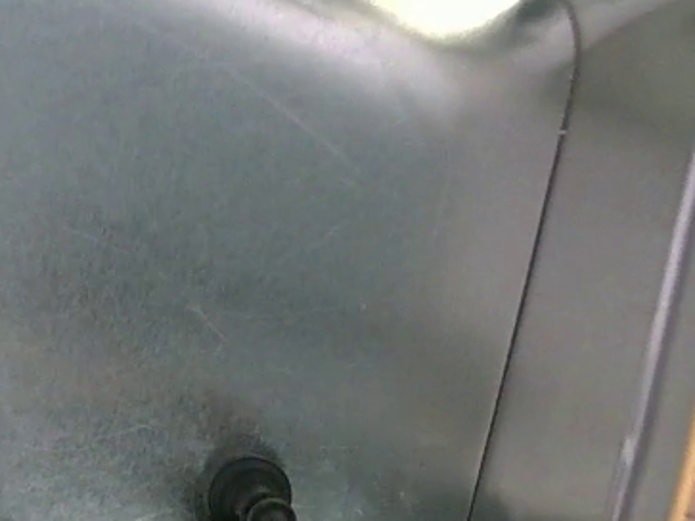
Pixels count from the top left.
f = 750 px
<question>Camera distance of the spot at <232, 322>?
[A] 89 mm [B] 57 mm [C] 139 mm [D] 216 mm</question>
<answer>C</answer>
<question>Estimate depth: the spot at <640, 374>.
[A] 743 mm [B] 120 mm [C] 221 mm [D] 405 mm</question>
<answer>B</answer>
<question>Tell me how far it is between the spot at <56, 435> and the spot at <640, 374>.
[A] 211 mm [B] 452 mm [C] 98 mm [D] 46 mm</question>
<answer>C</answer>
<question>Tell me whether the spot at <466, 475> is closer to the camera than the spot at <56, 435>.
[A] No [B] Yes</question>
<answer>A</answer>
